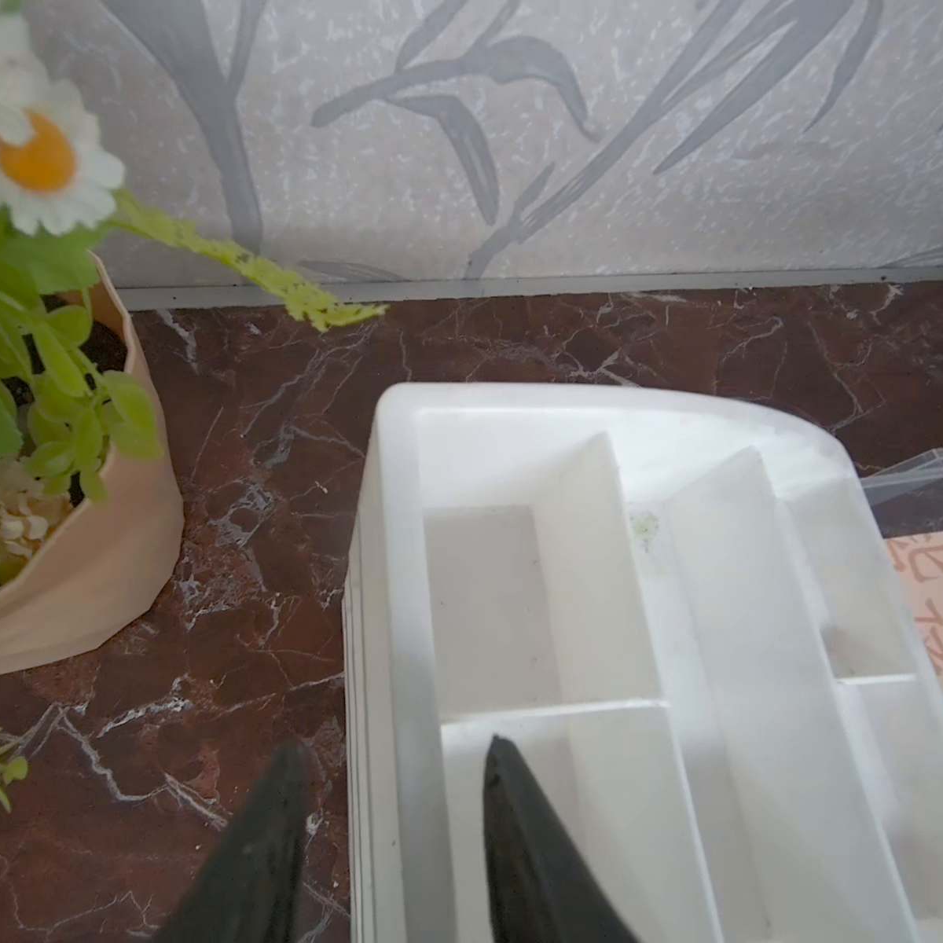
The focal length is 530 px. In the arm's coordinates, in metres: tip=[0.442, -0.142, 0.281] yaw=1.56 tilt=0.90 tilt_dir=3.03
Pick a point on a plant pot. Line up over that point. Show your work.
Plant pot: pixel (95, 574)
Where the gripper would land: (393, 766)
Gap right in the picture ≈ -0.113 m
Gap up in the picture ≈ 0.062 m
Picture right, in the arm's axes = (cos(yaw), sin(yaw)) = (cos(1.56), sin(1.56)) = (0.011, 1.000)
Picture up, in the arm's axes = (-sin(yaw), cos(yaw)) = (-1.000, 0.011)
Move = gap right × picture right + gap up × picture up = -0.113 × (0.011, 1.000) + 0.062 × (-1.000, 0.011) = (-0.063, -0.112) m
Target = tip + move = (0.442, -0.142) + (-0.063, -0.112) = (0.379, -0.254) m
Distance to move = √((-0.063)² + (-0.112)²) = 0.129 m
Already lined up (within 0.02 m)? 0.129 ≥ 0.02, so no
